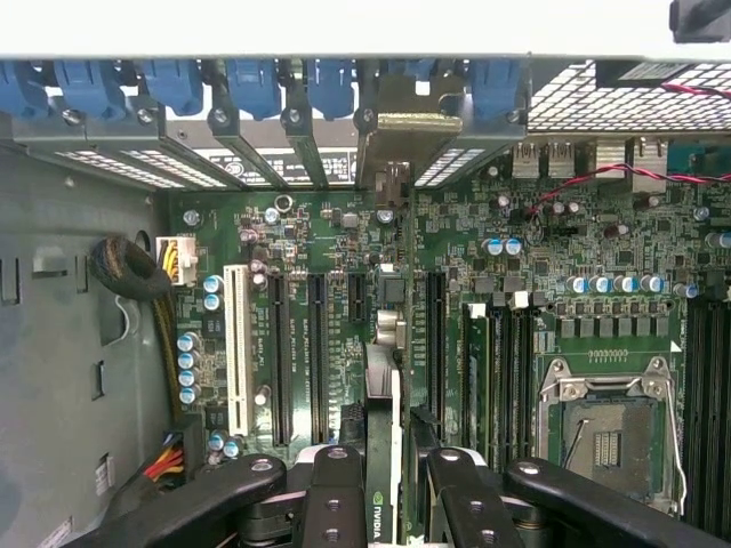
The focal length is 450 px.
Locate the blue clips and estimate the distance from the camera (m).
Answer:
(257,86), 0.111 m

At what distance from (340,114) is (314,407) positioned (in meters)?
0.164

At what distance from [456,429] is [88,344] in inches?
7.07

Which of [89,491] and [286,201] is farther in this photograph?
[286,201]

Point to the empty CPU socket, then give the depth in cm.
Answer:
[605,428], 24.4 cm

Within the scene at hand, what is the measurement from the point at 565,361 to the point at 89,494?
0.229 metres

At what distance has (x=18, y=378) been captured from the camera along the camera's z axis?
0.443ft

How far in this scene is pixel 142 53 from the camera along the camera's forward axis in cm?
8.3

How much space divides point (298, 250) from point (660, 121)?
172 millimetres

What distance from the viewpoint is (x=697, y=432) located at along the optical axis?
0.806ft

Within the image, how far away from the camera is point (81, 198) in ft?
0.547

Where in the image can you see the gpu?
(388, 365)

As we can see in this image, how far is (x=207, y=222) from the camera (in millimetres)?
232

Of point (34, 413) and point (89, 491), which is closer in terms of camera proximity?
point (34, 413)

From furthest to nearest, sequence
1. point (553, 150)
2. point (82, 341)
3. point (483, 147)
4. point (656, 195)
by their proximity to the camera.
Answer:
point (656, 195) > point (553, 150) > point (82, 341) > point (483, 147)

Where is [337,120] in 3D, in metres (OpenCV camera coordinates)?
(-0.008, -0.045, 0.126)

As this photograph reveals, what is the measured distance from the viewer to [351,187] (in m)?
0.232

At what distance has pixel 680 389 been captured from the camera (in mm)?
245

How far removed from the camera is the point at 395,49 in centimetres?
8.3

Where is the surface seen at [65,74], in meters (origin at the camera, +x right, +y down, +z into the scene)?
(-0.073, -0.050, 0.108)
